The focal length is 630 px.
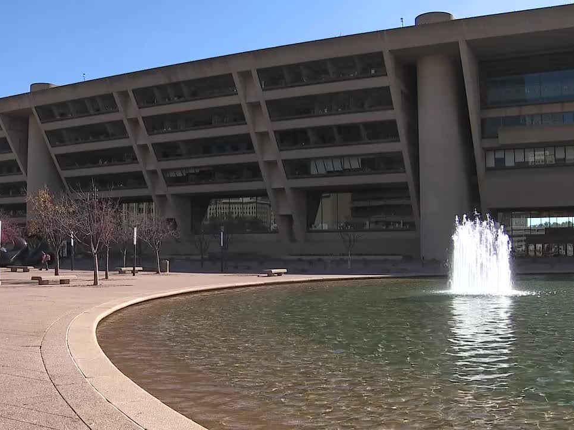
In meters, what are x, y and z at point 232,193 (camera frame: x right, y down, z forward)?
(-5.33, -2.12, 60.66)

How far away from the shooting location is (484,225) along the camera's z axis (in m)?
47.0

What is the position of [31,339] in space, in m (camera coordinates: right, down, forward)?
(-4.17, 2.04, 10.04)

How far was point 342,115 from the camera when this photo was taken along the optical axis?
48.7 m

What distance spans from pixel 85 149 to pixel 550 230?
42361 mm

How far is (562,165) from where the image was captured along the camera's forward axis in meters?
47.2

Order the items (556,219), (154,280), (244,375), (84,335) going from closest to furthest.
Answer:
(244,375)
(84,335)
(154,280)
(556,219)

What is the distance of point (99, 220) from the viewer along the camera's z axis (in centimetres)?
3904

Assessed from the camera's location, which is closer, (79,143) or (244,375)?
(244,375)

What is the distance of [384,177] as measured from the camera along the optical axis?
49202mm

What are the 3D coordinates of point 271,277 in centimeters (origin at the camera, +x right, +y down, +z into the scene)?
(-79, 308, 3086)

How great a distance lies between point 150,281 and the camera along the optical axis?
27817 millimetres

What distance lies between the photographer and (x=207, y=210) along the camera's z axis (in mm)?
63093

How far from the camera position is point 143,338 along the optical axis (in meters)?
11.5

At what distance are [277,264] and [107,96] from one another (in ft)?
80.5

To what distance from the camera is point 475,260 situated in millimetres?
32690

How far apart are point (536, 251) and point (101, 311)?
42573 millimetres

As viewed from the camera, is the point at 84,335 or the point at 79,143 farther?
the point at 79,143

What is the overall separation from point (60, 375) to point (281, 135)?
46.0m

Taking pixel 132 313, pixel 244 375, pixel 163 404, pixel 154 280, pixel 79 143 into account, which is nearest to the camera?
pixel 163 404

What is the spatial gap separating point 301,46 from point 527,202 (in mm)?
20491

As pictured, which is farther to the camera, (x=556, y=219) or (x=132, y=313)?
(x=556, y=219)

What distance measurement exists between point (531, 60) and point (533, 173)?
335 inches
